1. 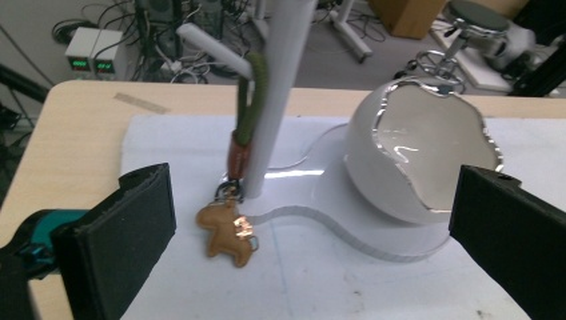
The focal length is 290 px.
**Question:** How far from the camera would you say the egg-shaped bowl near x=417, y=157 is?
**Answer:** 310mm

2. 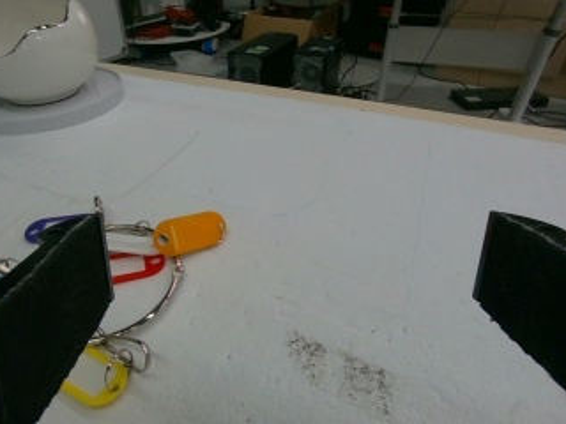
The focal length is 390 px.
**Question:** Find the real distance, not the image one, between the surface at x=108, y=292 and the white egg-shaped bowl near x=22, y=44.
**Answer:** 343mm

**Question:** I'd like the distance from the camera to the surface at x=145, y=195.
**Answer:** 278mm

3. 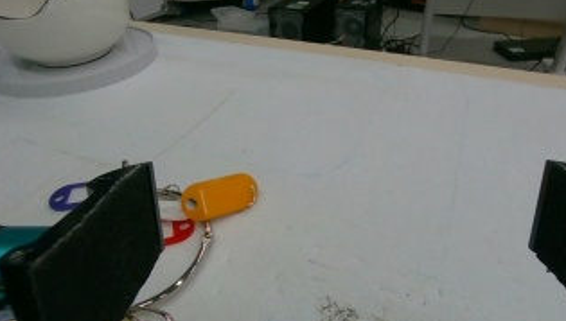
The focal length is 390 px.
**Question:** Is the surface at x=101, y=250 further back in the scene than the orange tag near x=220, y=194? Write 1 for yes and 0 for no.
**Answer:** 0

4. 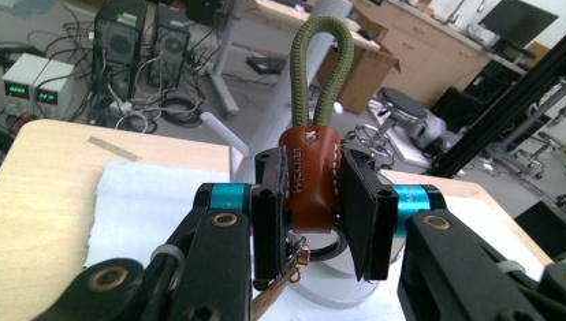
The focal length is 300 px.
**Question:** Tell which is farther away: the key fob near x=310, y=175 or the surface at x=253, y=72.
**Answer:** the surface at x=253, y=72

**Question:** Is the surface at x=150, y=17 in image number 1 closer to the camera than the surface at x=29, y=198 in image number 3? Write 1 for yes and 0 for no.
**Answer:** 0

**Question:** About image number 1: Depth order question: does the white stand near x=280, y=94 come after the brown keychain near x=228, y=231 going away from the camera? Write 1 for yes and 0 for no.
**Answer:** 0

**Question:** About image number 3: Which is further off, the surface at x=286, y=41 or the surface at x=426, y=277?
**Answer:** the surface at x=286, y=41

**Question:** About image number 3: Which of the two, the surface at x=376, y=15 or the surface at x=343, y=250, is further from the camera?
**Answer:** the surface at x=376, y=15

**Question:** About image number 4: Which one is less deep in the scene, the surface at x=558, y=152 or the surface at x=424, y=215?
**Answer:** the surface at x=424, y=215

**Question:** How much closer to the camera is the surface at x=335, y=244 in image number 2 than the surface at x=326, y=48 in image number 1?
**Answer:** 1566mm

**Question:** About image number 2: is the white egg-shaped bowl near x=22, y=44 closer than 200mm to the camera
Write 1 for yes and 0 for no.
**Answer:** 0

